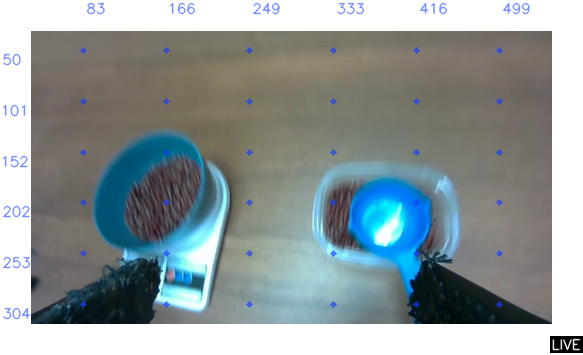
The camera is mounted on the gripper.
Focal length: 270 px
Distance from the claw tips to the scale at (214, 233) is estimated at 32.2 cm.
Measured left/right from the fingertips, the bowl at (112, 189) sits 26.0 cm to the left.
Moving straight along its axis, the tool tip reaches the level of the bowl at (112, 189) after 26.7 cm.
